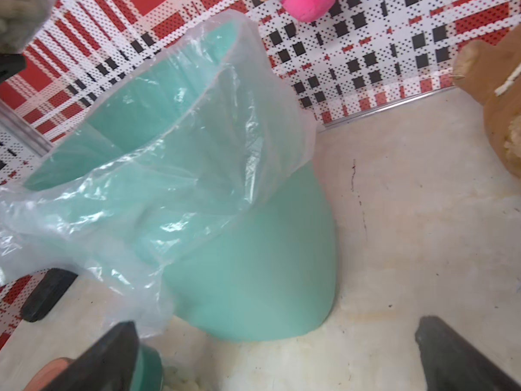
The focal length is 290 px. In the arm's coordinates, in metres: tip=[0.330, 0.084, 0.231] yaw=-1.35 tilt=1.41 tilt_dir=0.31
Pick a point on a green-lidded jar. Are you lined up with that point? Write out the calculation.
Green-lidded jar: at (149, 386)
Spot straight below the gripper: below the picture
Error right in the picture ≈ -0.179 m
Error up in the picture ≈ 0.052 m
Picture right, in the arm's axes = (cos(yaw), sin(yaw)) = (cos(-1.35), sin(-1.35)) = (0.219, -0.976)
Picture up, in the arm's axes = (-sin(yaw), cos(yaw)) = (0.976, 0.219)
Move = error right × picture right + error up × picture up = -0.179 × (0.219, -0.976) + 0.052 × (0.976, 0.219) = (0.012, 0.186) m
Target = tip + move = (0.330, 0.084) + (0.012, 0.186) = (0.342, 0.270) m
Distance to move = √(0.012² + 0.186²) = 0.186 m
Lined up (within 0.02 m)? 0.186 ≥ 0.02, so no
